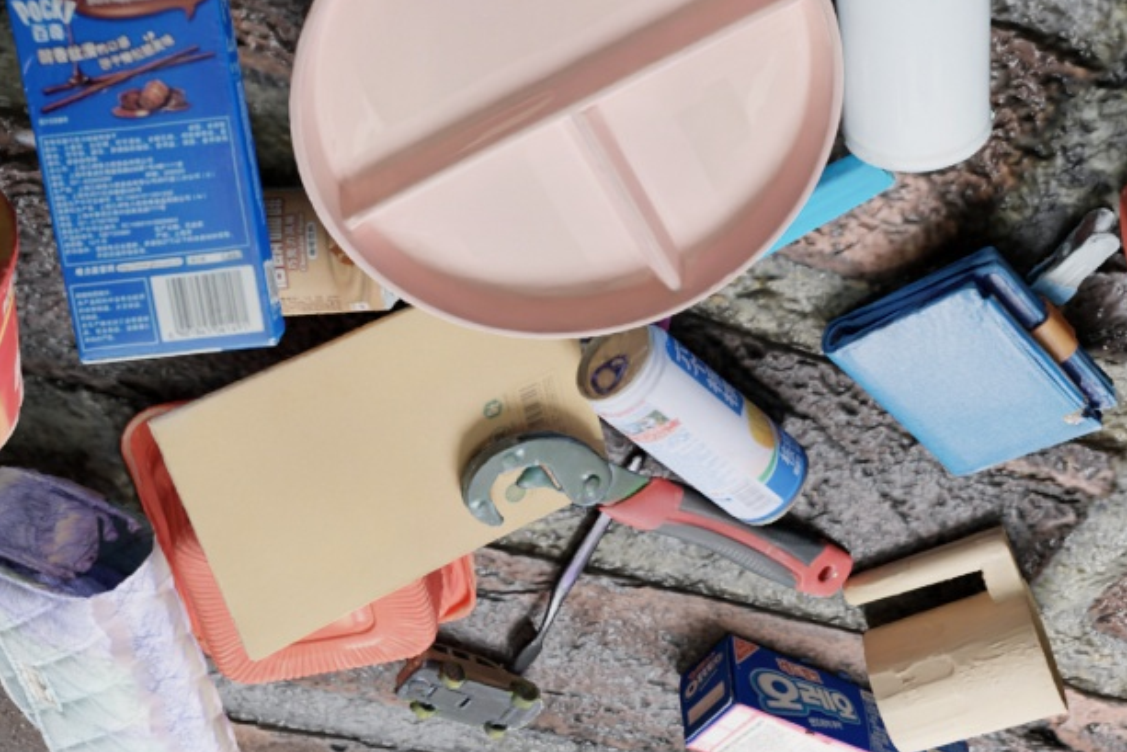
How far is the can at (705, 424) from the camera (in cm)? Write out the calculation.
Edges: (591, 341), (790, 506)
Physical span parallel to the image plane ≈ 13.3 cm
Span in the image = √((790 - 591)² + (506 - 341)²) = 259 px
Focal length ≈ 1690 px
Distance = focal length × physical span / span in the image = 1690 × 13.3 / 259 = 86.8 cm
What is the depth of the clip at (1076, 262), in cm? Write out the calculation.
Edges: (1117, 215), (1039, 294)
Physical span parallel to the image plane ≈ 5.6 cm
Span in the image = √((1117 - 1039)² + (294 - 215)²) = 111 px
Distance = focal length × physical span / span in the image = 1690 × 5.6 / 111 = 85.3 cm
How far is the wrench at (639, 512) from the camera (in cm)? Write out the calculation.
Edges: (466, 470), (850, 556)
Physical span parallel to the image plane ≈ 21.4 cm
Span in the image = √((850 - 466)² + (556 - 470)²) = 394 px
Distance = focal length × physical span / span in the image = 1690 × 21.4 / 394 = 91.8 cm
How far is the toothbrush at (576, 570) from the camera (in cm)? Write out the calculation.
Edges: (640, 450), (518, 673)
Physical span parallel to the image plane ≈ 14.7 cm
Span in the image = √((640 - 518)² + (673 - 450)²) = 254 px
Distance = focal length × physical span / span in the image = 1690 × 14.7 / 254 = 97.8 cm
